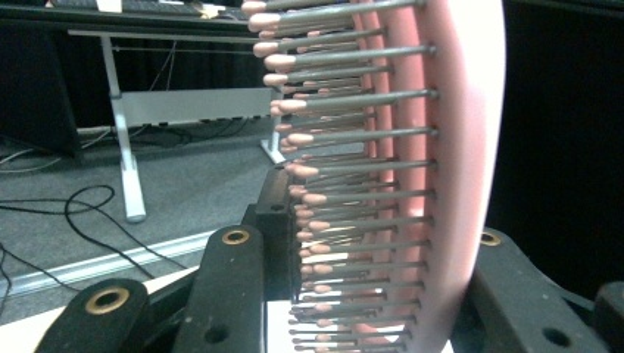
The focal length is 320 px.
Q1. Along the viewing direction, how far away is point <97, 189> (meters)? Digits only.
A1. 1.40

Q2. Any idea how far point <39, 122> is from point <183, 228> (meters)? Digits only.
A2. 0.72

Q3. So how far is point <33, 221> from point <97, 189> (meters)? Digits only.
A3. 0.26

